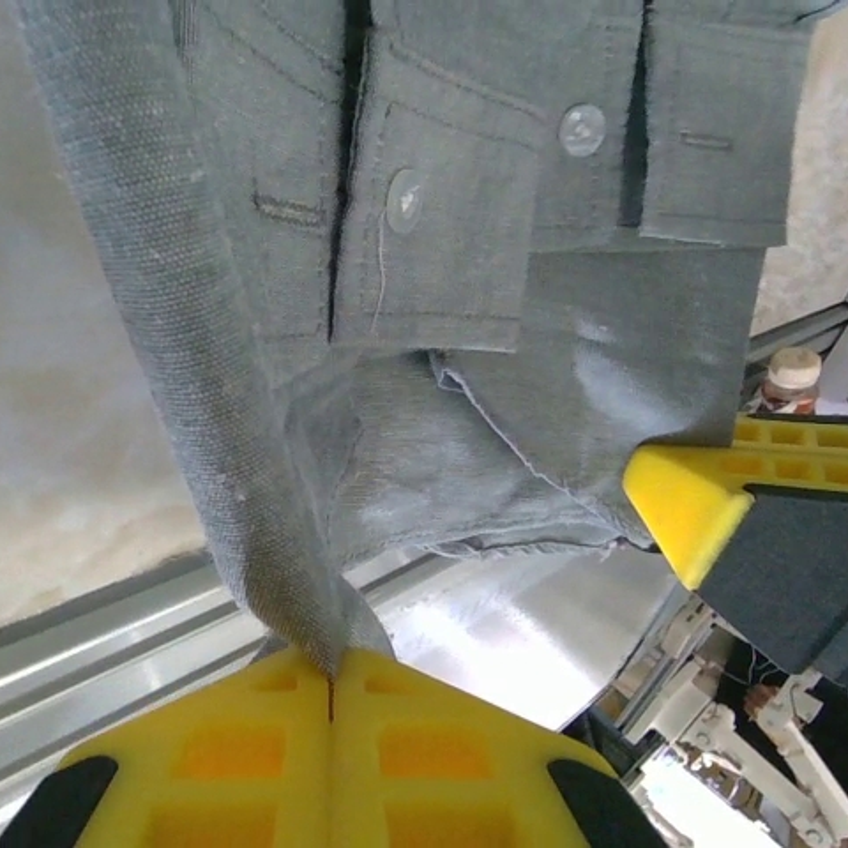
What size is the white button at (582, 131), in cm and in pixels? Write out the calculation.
Actual span ~ 1.1 cm
Opposite edges: (582, 105), (582, 156)
Span in the image = 156 - 105 = 51 px
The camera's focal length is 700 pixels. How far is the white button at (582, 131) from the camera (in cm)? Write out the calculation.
Depth = focal length * actual span / span in the image = 700 * 1.1 / 51 = 15.1 cm
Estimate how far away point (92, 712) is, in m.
0.20
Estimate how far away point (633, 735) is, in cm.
130.6
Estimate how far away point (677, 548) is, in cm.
19.2
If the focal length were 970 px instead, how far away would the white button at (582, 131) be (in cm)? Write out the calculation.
Depth = focal length * actual span / span in the image = 970 * 1.1 / 51 = 20.9 cm
